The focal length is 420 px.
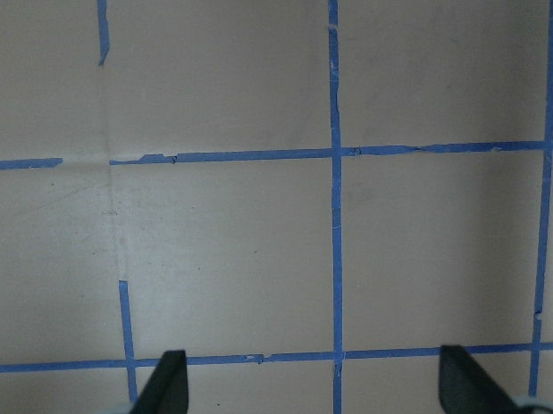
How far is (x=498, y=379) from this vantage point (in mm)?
504

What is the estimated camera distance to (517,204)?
0.471 metres

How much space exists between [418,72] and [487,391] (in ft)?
1.311

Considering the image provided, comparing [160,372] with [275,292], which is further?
[275,292]

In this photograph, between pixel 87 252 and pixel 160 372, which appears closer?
pixel 160 372

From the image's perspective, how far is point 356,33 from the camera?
441mm

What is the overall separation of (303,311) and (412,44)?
322 mm

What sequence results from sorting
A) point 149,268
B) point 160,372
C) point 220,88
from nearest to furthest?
point 160,372
point 220,88
point 149,268

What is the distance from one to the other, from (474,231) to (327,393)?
0.261m

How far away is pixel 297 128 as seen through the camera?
45.6 cm

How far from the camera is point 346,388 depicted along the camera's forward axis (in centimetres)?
50.4

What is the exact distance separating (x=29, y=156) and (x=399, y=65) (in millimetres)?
416

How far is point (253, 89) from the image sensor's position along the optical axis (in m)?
0.449

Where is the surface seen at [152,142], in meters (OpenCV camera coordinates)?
(-0.136, -0.071, 0.457)

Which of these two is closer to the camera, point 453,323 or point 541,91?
point 541,91

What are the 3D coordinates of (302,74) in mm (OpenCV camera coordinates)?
(28, -143, 447)

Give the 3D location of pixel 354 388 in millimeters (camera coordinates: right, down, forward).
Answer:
(95, 221, 504)

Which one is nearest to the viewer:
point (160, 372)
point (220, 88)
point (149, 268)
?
point (160, 372)

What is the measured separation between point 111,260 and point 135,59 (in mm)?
224

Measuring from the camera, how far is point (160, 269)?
1.571 ft

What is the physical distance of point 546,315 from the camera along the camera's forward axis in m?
0.492

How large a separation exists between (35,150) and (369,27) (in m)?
0.386

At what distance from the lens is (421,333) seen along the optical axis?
49.4 cm
